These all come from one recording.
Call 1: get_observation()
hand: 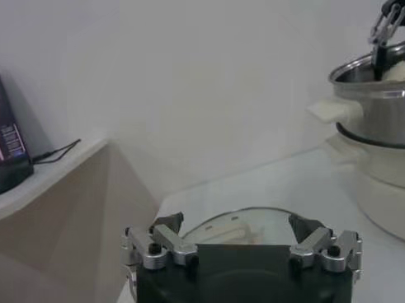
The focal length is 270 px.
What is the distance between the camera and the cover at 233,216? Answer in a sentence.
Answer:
In camera coordinates, the cover at 233,216 has a depth of 52.5 cm.
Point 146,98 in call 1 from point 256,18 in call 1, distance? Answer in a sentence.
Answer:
The vector from point 146,98 in call 1 to point 256,18 in call 1 has a length of 32.1 cm.
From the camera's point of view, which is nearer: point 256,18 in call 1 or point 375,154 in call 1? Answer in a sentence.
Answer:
In the comparison between point 256,18 in call 1 and point 375,154 in call 1, the closer to the camera is point 375,154 in call 1.
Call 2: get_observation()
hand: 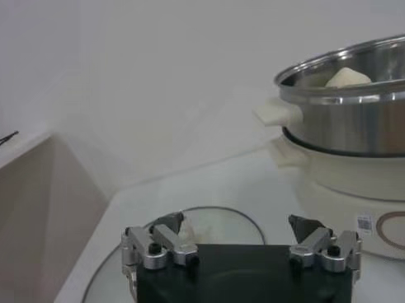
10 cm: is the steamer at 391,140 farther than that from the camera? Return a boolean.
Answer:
True
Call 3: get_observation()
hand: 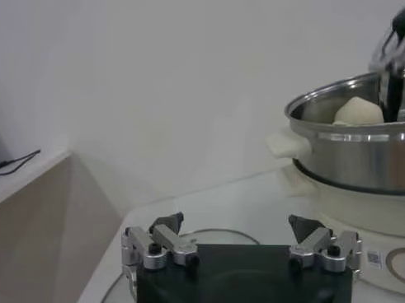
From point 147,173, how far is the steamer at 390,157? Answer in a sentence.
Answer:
The real-world distance between point 147,173 and the steamer at 390,157 is approximately 58.8 cm.
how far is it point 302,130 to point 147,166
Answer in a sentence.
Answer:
The segment joining point 302,130 and point 147,166 has a length of 48.8 cm.
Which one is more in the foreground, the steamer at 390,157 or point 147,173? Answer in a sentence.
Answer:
Of the steamer at 390,157 and point 147,173, nearest the camera position is the steamer at 390,157.
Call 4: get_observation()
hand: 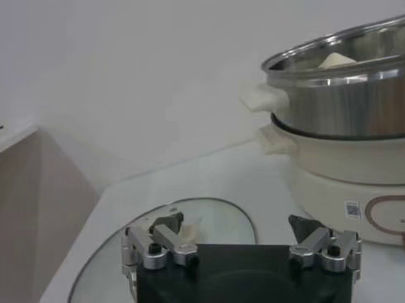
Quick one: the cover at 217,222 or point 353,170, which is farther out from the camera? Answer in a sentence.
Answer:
Of point 353,170 and the cover at 217,222, the one farther from the camera is the cover at 217,222.
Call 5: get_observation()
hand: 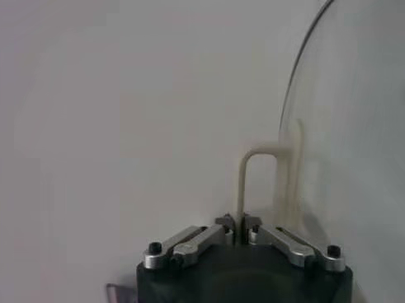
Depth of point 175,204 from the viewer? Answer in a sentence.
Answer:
The z-distance from the camera to point 175,204 is 63.2 cm.
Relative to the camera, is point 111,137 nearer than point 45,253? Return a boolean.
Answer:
True
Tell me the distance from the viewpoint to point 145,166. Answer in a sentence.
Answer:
The z-distance from the camera to point 145,166 is 59.6 cm.
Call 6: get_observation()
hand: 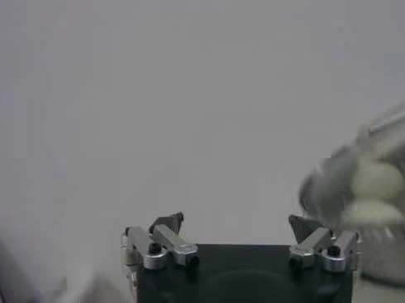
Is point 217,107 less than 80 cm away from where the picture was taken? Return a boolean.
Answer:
True
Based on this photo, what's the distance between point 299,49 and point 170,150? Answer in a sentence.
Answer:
A string stretched from point 299,49 to point 170,150 would measure 37.0 cm.
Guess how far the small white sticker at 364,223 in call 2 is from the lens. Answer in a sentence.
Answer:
The distance from the camera to the small white sticker at 364,223 in call 2 is 29.9 cm.
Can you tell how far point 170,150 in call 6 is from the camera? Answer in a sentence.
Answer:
Measured from the camera, point 170,150 in call 6 is 64.6 cm away.
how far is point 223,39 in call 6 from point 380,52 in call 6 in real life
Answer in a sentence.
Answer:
The distance of point 380,52 in call 6 from point 223,39 in call 6 is about 35.1 cm.
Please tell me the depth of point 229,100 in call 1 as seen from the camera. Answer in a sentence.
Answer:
Relative to the camera, point 229,100 in call 1 sits at a depth of 66.4 cm.
